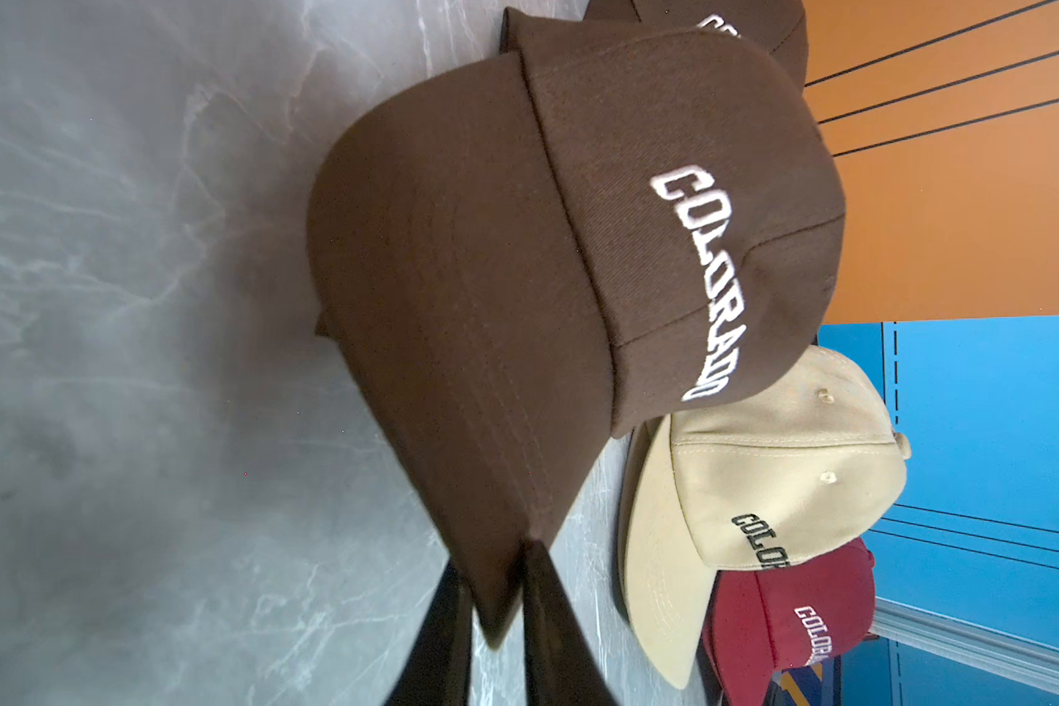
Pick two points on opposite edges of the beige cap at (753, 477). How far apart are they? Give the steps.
Physical size ≈ 20.6 cm
Opposite edges: (623, 590), (868, 380)
Apparent size = √((868 - 623)² + (590 - 380)²) = 323 px
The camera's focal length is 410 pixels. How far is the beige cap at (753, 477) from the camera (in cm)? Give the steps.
Distance = focal length × physical size / apparent size = 410 × 20.6 / 323 = 26.1 cm
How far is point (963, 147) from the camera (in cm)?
38.1
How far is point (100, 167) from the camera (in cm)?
9.3
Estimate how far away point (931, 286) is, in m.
0.454
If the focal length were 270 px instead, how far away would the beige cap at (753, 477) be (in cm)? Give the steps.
Distance = focal length × physical size / apparent size = 270 × 20.6 / 323 = 17.2 cm
